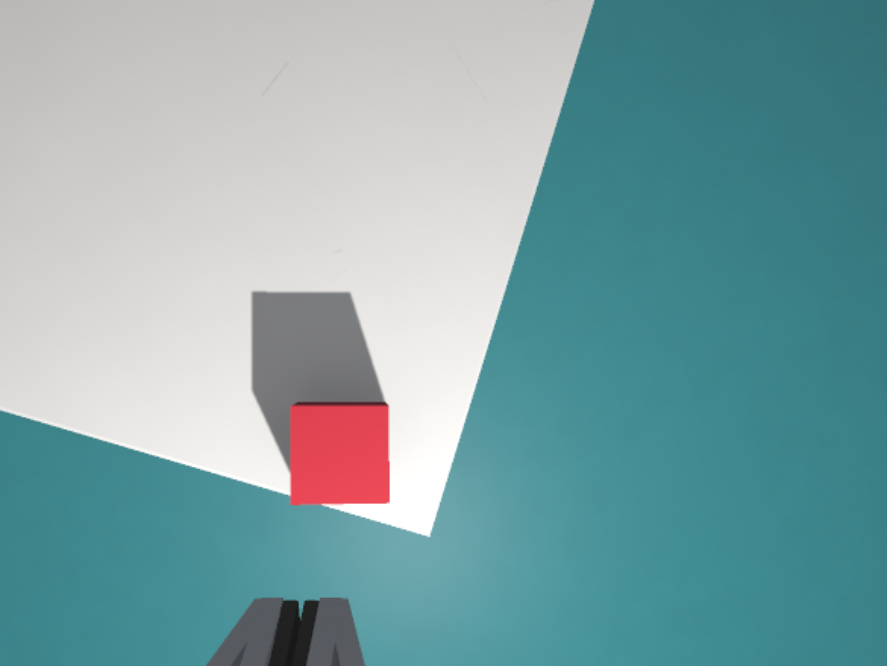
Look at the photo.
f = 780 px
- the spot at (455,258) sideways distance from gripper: right: 3.5 cm
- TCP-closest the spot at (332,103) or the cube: the cube
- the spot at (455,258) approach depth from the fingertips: 32.4 cm
